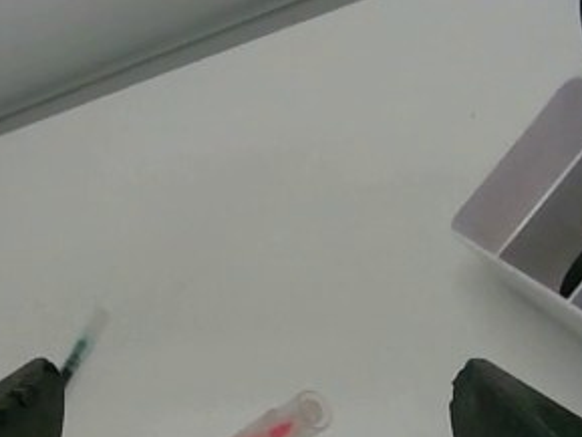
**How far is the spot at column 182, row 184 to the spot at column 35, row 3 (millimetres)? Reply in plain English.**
286 millimeters or so.

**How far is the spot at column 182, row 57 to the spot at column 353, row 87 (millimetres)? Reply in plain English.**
247 millimeters or so.

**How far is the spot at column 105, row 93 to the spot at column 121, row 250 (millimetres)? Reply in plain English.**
233 millimeters or so.

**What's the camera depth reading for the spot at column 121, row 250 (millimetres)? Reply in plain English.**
I'd estimate 638 millimeters.

